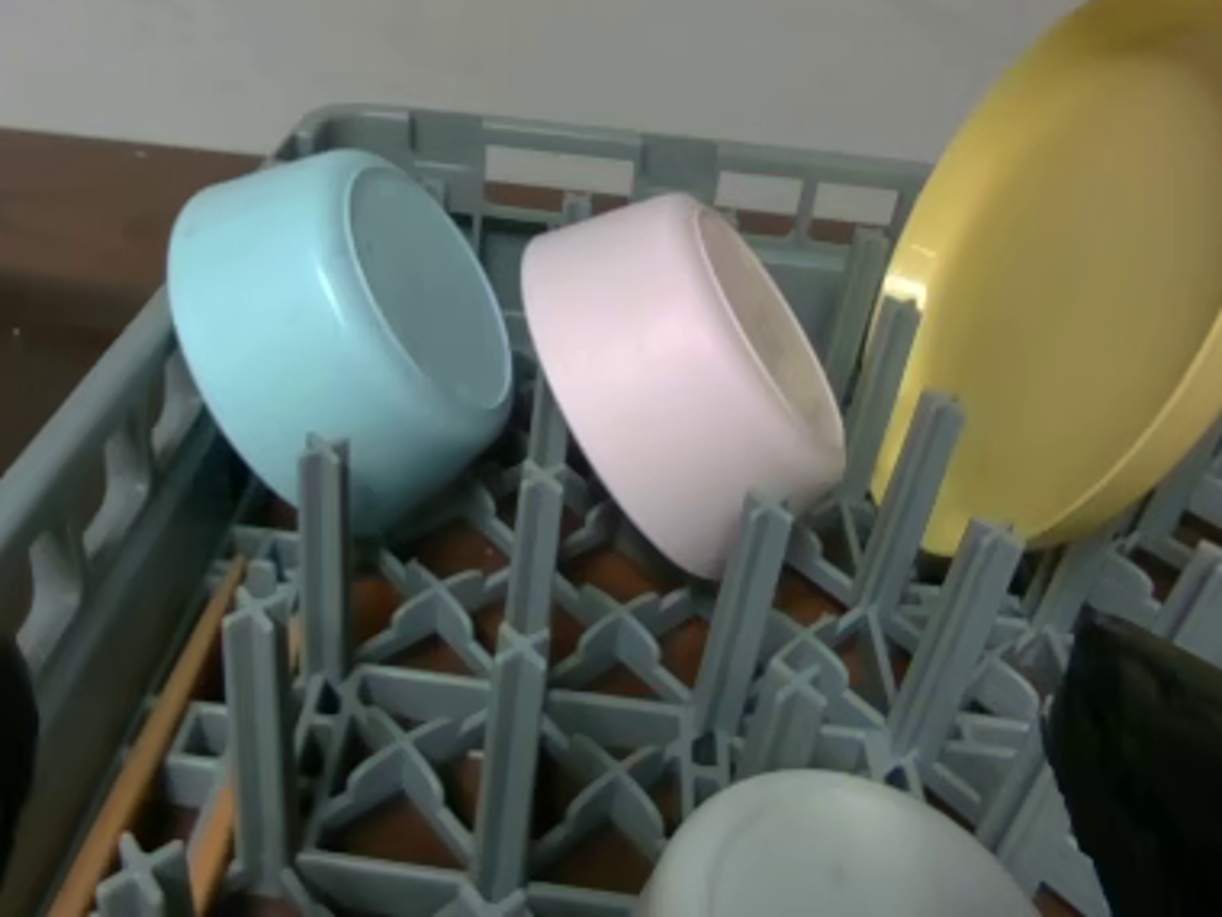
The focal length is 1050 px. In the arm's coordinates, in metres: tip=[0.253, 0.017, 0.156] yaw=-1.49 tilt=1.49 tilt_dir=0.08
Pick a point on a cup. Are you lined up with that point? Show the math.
Cup: at (840, 851)
Spot straight below the gripper: below the picture
Error right in the picture: about 0.048 m
Error up in the picture: about 0.028 m
Picture right, in the arm's axes = (cos(yaw), sin(yaw)) = (cos(-1.49), sin(-1.49)) = (0.081, -0.997)
Picture up, in the arm's axes = (-sin(yaw), cos(yaw)) = (0.997, 0.081)
Move = error right * picture right + error up * picture up = 0.048 * (0.081, -0.997) + 0.028 * (0.997, 0.081) = (0.032, -0.046) m
Goal = tip + move = (0.253, 0.017) + (0.032, -0.046) = (0.285, -0.029) m
Length of the move = sqrt(0.032^2 + (-0.046)^2) = 0.056 m
Lined up (within 0.02 m)? 0.056 >= 0.02, so no
